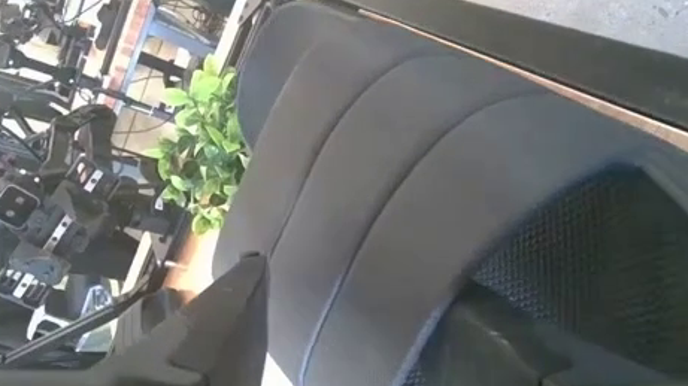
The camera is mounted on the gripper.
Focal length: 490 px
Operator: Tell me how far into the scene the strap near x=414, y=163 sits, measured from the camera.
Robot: The image puts the strap near x=414, y=163 at a depth of 99 mm.
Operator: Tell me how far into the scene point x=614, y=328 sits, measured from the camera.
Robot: The image puts point x=614, y=328 at a depth of 113 mm.
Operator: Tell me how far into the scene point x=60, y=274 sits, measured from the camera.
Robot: The image puts point x=60, y=274 at a depth of 520 mm.
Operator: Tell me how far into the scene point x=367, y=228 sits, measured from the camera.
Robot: The image puts point x=367, y=228 at a depth of 101 mm.
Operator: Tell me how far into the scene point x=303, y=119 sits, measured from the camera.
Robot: The image puts point x=303, y=119 at a depth of 128 mm.
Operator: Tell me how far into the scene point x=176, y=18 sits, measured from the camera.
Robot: The image puts point x=176, y=18 at a depth of 2264 mm.
